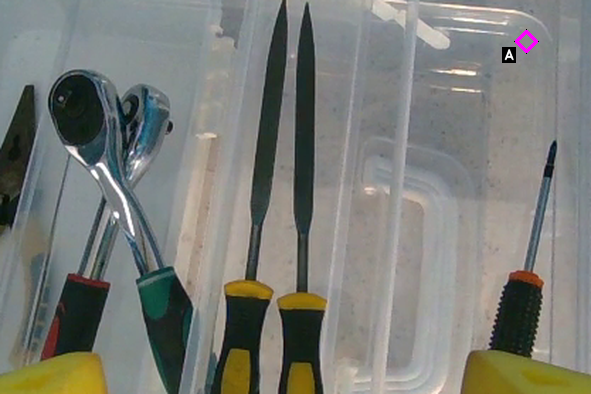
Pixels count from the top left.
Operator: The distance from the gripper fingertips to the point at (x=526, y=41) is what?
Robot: The gap is 30 cm.
